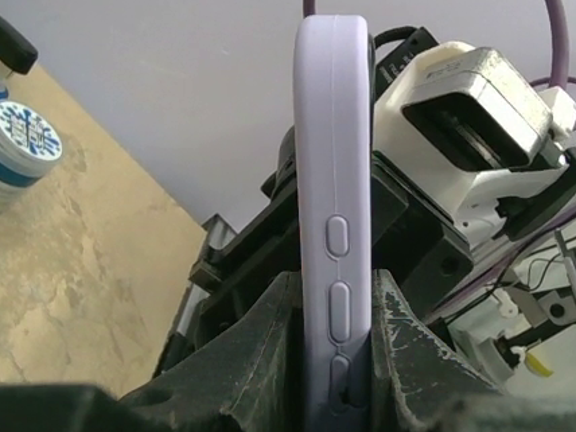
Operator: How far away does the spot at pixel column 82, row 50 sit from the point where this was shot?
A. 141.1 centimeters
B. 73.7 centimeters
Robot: B.
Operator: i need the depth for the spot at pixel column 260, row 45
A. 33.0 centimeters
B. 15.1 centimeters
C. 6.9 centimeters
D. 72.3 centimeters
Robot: D.
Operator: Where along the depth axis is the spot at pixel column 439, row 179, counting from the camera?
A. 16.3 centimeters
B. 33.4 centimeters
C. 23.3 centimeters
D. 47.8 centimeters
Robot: C.
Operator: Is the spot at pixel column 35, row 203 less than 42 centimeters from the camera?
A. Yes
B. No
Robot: B.
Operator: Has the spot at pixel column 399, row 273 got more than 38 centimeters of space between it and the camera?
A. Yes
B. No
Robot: B.
